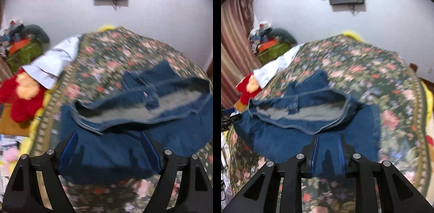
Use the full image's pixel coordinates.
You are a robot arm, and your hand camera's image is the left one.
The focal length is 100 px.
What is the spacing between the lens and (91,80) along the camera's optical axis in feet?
1.064

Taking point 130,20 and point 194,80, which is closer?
point 194,80

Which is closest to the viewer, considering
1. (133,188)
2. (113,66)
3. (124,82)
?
(133,188)

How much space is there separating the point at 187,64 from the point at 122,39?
0.390 metres

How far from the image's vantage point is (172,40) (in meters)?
1.052

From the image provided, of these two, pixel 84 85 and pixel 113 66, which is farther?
pixel 113 66

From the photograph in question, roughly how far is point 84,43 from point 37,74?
30.9 cm

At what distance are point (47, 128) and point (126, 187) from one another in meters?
0.227

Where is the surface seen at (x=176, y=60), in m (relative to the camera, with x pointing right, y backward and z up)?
(0.331, -0.359, 0.219)

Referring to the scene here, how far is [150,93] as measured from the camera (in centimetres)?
25.4

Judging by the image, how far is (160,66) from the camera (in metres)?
0.262

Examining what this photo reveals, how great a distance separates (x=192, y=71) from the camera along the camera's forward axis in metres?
0.336

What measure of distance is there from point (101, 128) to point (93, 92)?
14.7cm

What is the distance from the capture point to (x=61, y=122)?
0.211m

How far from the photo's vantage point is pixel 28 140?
0.199 m

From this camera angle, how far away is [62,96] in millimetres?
278

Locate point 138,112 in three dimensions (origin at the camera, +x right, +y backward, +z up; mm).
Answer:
(82, -252, -14)
